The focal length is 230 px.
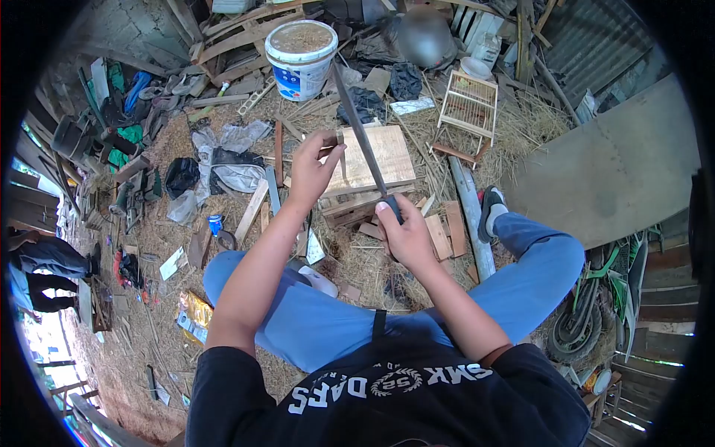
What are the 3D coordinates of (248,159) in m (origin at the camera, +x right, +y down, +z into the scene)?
(-0.475, -0.290, 0.882)

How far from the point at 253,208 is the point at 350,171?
0.48 m

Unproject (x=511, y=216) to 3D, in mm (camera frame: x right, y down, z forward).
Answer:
(559, -36, 703)

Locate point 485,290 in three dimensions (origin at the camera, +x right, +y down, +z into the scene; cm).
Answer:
(30.6, 15.2, 47.5)

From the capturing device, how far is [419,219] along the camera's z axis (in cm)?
34.9

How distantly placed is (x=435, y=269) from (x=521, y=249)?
0.41 m

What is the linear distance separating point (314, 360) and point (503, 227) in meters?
0.74

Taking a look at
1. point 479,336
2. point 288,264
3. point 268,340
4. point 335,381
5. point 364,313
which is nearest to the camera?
point 335,381

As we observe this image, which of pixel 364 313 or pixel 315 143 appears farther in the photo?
pixel 364 313

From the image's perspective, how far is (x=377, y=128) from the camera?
0.68 metres

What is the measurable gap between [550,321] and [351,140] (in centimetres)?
135.4

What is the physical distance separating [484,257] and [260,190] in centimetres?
97.5

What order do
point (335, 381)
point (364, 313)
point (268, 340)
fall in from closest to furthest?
point (335, 381) < point (268, 340) < point (364, 313)

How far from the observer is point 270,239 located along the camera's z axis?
14.22 inches

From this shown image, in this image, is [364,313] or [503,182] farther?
[503,182]

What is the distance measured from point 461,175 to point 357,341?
789 mm

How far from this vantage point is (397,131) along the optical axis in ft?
2.21

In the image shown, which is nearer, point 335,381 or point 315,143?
point 335,381

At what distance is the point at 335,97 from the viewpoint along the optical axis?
956mm

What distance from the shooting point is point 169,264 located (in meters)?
0.81

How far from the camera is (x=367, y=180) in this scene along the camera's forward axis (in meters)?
0.64

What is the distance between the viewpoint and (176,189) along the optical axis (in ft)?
2.47

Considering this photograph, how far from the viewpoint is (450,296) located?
33.5cm
